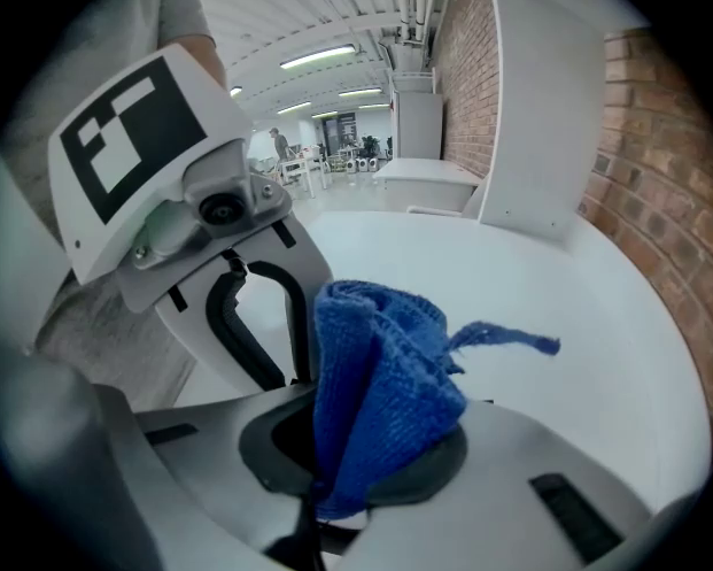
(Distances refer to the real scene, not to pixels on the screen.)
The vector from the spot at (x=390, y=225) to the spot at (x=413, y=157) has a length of 1988 mm.
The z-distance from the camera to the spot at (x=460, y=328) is 155 mm.
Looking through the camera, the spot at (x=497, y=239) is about 265 mm away.
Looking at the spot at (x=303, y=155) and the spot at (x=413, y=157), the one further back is the spot at (x=303, y=155).
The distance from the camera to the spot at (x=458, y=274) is 210 mm.
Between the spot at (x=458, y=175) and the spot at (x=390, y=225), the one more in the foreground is the spot at (x=390, y=225).
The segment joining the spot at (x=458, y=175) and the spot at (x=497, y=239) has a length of 799 mm.
